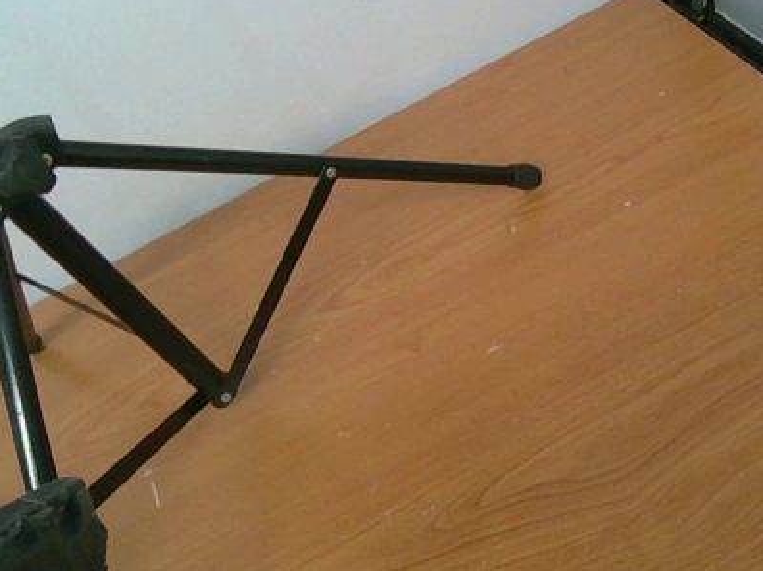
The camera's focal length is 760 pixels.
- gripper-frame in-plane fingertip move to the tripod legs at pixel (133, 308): 0.183 metres left and 0.137 metres down
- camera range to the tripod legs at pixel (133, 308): 0.408 metres
